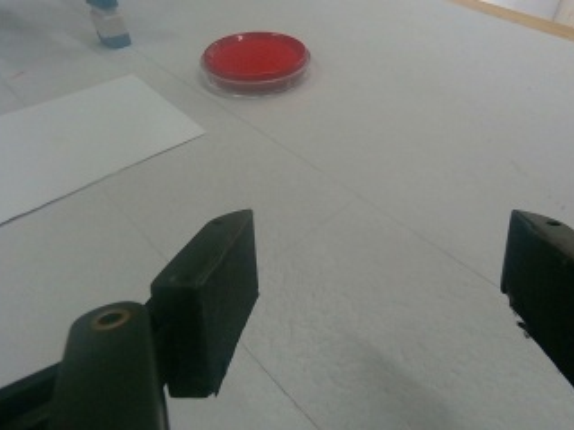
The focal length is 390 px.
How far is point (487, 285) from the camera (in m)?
0.168
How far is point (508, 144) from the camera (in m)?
0.241
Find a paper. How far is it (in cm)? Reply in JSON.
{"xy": [43, 149], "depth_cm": 22.2}
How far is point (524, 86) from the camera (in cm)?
29.2
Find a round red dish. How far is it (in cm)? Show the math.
Position in the image: (255, 61)
Opposite edges: (201, 62), (307, 62)
Apparent size = 307 - 201 = 106 px
Physical size ≈ 7.4 cm
Depth = focal length * physical size / apparent size = 390 * 7.4 / 106 = 27.2 cm
